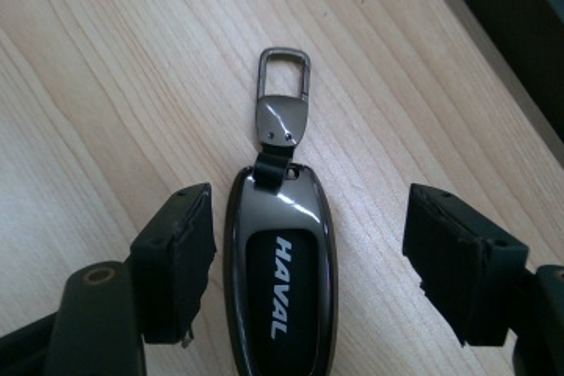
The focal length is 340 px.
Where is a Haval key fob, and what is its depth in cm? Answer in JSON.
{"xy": [281, 278], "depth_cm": 12.7}
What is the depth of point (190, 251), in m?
0.077
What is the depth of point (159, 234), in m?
0.071
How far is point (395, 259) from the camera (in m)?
0.144
